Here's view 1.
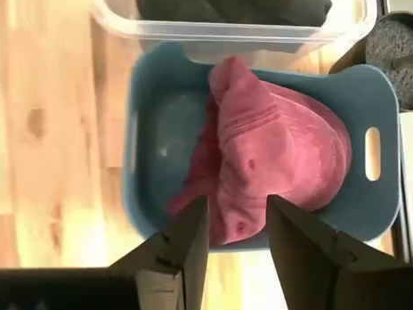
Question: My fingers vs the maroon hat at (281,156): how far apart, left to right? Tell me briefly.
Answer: Should be 1.9 inches right.

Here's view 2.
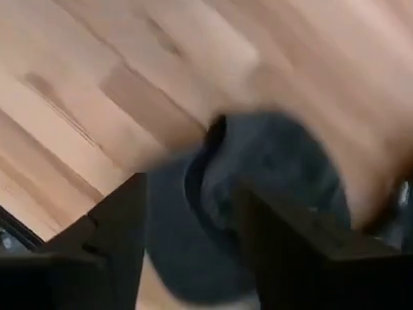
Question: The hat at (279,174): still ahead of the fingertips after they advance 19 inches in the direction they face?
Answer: no

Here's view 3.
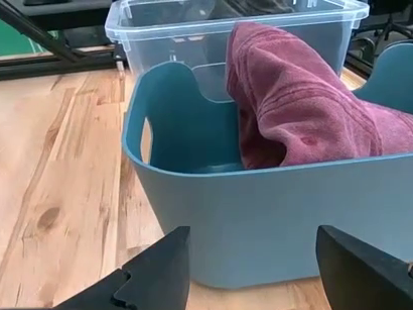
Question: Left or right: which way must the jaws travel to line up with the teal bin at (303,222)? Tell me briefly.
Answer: For the teal bin at (303,222), it's right.

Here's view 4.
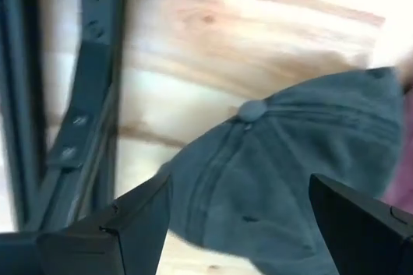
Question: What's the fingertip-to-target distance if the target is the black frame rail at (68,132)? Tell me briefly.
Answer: 4.4 inches.

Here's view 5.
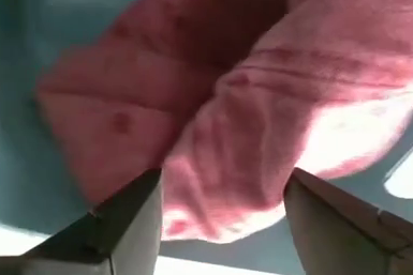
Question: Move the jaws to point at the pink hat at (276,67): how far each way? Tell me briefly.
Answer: It needs 0.6 inches right and 1.3 inches up.

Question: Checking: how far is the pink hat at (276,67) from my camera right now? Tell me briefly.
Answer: Roughly 4.3 inches.

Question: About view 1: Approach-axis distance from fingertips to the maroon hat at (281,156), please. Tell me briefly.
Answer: Something like 5.7 inches.

